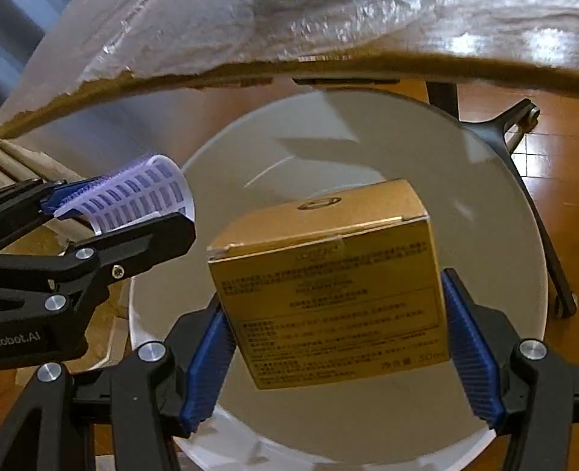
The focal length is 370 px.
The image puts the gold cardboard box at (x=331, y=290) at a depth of 10 centimetres.
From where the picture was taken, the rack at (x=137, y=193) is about 16 centimetres away.
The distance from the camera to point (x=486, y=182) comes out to 18 centimetres.
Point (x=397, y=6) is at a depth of 11 centimetres.
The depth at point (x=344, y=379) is 11 centimetres.
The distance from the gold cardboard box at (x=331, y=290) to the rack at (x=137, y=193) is 11 centimetres.
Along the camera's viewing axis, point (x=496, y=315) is 9 centimetres out.
